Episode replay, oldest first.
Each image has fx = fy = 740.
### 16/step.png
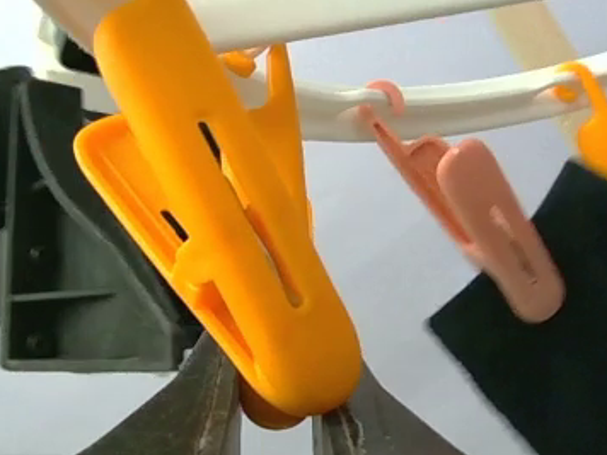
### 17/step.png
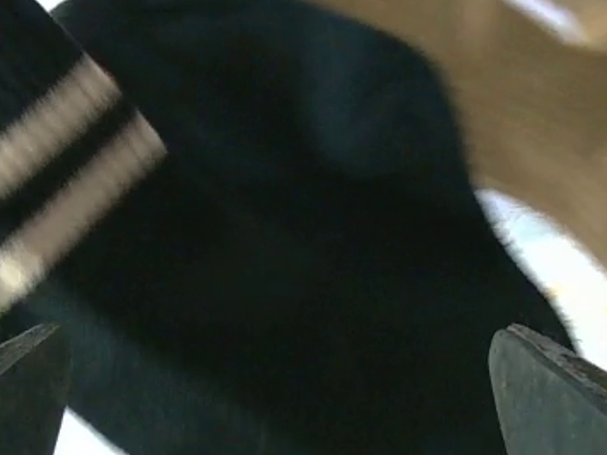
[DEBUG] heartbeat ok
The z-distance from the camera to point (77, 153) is 22 cm.
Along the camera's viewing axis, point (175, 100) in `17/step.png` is 25 cm out.
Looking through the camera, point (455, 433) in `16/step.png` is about 68 cm away.
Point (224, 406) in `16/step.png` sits 10 cm from the camera.
